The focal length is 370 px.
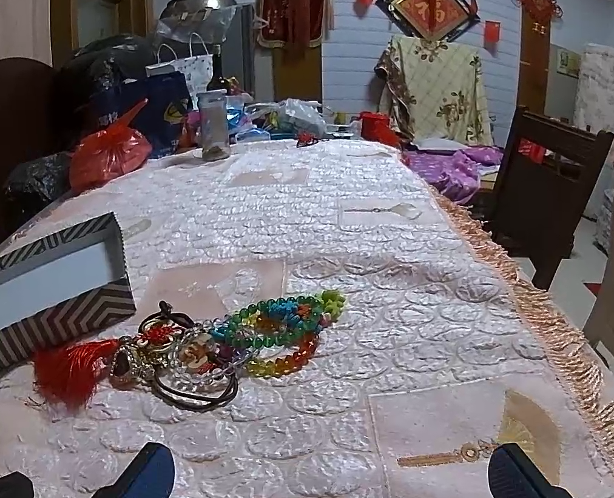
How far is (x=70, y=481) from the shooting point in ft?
0.512

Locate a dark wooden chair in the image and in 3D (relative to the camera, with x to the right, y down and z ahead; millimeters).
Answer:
(548, 189), at (622, -194, 837)

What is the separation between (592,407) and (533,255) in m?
0.813

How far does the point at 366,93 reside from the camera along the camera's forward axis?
2948 mm

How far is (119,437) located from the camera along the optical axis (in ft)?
0.621

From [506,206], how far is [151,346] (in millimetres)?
1078

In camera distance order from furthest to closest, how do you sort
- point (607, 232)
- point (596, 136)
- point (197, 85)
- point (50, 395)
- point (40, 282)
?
point (607, 232)
point (197, 85)
point (596, 136)
point (40, 282)
point (50, 395)

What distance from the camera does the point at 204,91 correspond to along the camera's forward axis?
121.1cm

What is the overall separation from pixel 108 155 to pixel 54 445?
82.0cm

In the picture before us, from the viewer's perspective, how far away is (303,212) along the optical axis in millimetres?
512

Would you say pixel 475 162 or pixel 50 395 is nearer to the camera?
pixel 50 395

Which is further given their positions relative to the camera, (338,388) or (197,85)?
(197,85)

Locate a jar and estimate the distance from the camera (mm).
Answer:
(213,126), 900 mm

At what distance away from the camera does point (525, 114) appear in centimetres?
96.5

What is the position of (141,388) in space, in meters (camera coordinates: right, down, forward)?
(-0.116, 0.091, 0.228)

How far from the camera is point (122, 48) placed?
1.311 metres

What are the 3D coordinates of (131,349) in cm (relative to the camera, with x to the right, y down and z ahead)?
(-12.7, 6.6, 24.2)

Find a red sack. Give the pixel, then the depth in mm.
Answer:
(109, 152), 834 mm

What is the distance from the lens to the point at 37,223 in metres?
0.627

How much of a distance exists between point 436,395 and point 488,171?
2379mm
